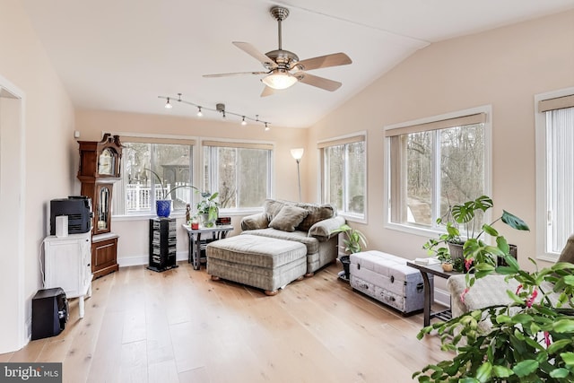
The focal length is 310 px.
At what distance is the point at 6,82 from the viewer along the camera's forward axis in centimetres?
222

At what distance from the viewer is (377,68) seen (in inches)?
150

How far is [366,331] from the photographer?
2.70 m

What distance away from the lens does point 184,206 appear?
5043mm

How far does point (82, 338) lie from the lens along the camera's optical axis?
2.56 metres

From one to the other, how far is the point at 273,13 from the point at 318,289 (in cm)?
293

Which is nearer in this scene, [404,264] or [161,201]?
[404,264]

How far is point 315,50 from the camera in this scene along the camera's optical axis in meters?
3.28

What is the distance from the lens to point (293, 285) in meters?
3.84

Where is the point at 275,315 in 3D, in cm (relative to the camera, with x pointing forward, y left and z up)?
(302, 11, -120)

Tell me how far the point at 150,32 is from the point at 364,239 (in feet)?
11.6

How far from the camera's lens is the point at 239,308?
3.18 m

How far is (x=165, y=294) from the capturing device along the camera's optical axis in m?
3.53

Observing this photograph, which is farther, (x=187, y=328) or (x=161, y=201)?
(x=161, y=201)

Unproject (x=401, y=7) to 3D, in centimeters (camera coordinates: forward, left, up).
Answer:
(252, -93, 149)

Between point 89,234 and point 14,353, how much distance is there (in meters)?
1.14

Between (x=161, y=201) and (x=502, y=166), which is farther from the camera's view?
(x=161, y=201)

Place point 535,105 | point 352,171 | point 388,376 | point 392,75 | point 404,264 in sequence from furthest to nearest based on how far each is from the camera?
point 352,171 → point 392,75 → point 404,264 → point 535,105 → point 388,376

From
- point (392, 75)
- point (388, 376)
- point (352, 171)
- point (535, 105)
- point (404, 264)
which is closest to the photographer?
point (388, 376)

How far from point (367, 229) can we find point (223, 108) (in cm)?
273

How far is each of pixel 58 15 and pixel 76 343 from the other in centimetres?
272

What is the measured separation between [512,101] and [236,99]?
10.6 ft

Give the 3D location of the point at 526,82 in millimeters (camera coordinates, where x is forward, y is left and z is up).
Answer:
(2580, -1989, 907)
